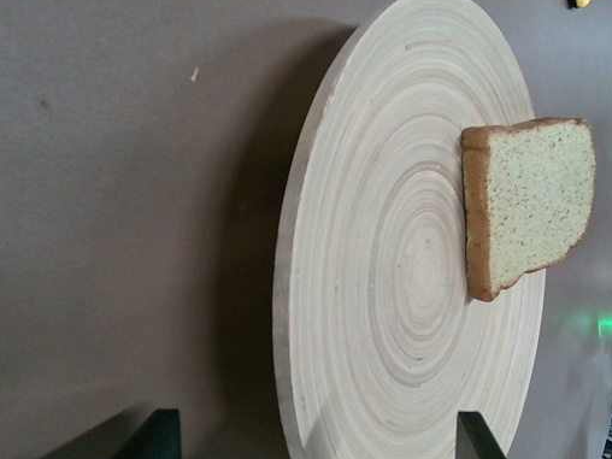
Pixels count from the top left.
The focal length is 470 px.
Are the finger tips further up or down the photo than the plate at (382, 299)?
down

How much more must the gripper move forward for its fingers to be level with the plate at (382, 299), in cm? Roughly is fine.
about 8 centimeters

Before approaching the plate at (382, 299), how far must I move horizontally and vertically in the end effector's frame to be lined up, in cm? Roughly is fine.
right by 3 centimeters and up by 3 centimeters

